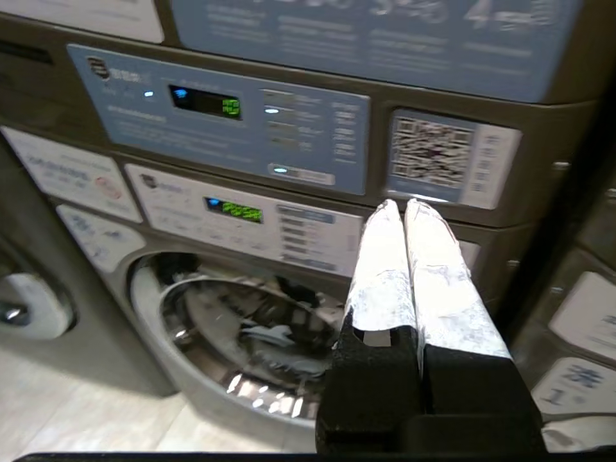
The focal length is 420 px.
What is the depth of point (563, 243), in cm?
42.7
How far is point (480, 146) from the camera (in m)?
0.347
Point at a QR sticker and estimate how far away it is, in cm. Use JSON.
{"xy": [430, 143], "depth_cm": 35.8}
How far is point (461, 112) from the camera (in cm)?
32.9
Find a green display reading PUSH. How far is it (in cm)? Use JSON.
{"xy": [194, 100], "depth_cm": 38.1}
